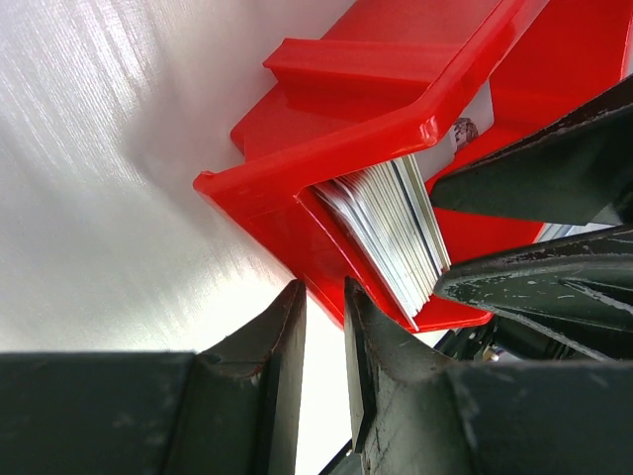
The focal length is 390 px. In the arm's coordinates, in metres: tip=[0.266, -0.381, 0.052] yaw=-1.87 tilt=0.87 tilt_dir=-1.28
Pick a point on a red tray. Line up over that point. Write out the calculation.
Red tray: pixel (368, 94)
Where the gripper would land: (324, 287)
Offset right in the picture ≈ 0.003 m
Offset up in the picture ≈ 0.071 m
Picture right, in the arm's axes = (cos(yaw), sin(yaw)) = (cos(-1.87), sin(-1.87)) = (-0.295, -0.956)
Picture up, in the arm's axes = (-sin(yaw), cos(yaw)) = (0.956, -0.295)
Move = offset right · picture right + offset up · picture up = 0.003 · (-0.295, -0.956) + 0.071 · (0.956, -0.295) = (0.067, -0.024) m
Goal = tip + move = (0.266, -0.381) + (0.067, -0.024) = (0.333, -0.405) m
Length of the move = √(0.067² + (-0.024)²) = 0.071 m
Already lined up (within 0.02 m)? 0.071 ≥ 0.02, so no
